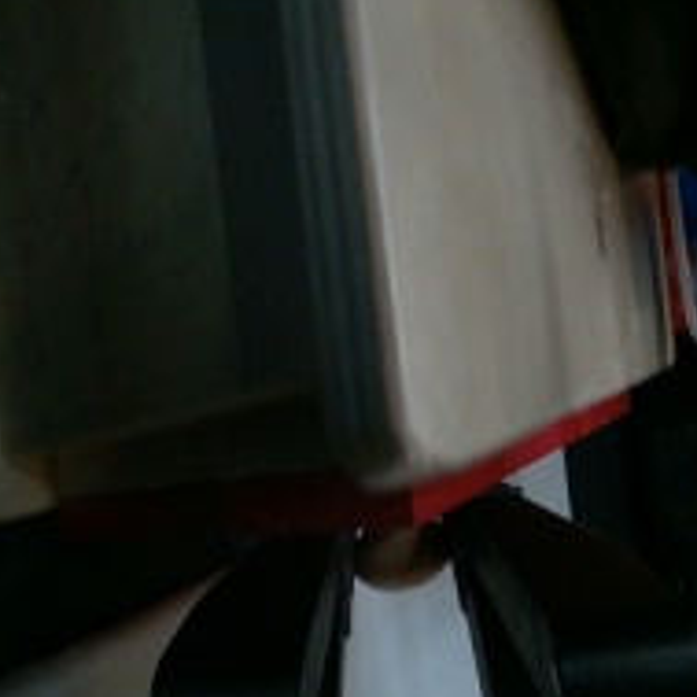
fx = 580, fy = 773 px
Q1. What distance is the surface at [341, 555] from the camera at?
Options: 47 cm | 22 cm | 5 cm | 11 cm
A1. 11 cm

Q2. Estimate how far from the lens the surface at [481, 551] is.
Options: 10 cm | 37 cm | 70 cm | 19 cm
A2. 10 cm

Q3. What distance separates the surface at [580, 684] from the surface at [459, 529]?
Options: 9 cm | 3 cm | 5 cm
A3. 5 cm

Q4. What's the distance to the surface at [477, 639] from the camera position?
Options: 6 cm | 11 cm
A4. 11 cm

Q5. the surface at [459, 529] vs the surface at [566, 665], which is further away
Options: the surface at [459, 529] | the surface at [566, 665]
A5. the surface at [459, 529]

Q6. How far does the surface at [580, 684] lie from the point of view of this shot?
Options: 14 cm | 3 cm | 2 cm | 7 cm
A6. 7 cm

